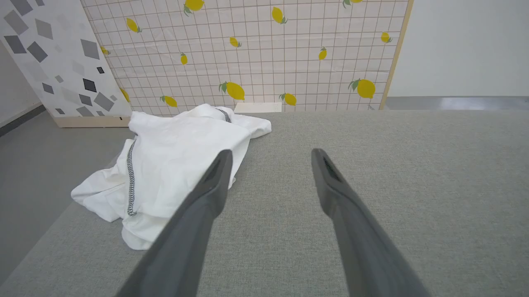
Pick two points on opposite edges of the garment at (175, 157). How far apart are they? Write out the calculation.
True size ≈ 20.0 cm
Edge pixels: (123, 225), (215, 106)
Size in the image = sqrt((215 - 123)^2 + (225 - 106)^2) = 150 px
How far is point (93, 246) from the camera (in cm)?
22.8
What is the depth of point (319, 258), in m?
0.197
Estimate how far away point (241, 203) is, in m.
0.253
